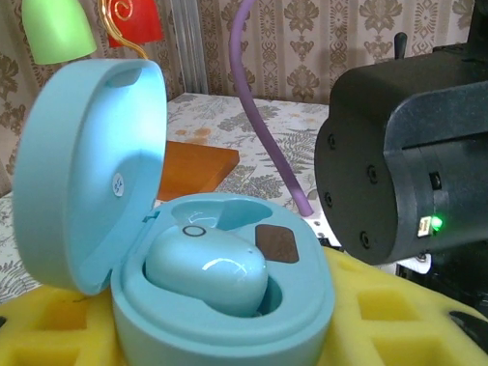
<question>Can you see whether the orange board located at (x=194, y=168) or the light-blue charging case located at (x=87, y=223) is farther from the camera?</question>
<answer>the orange board</answer>
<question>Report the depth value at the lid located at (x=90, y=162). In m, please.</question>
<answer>It's about 0.079 metres away.</answer>
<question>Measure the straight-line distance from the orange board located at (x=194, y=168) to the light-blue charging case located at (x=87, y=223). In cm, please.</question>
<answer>Roughly 42.8 centimetres.</answer>
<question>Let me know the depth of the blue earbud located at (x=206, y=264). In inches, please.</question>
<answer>Maybe 2.6 inches.</answer>
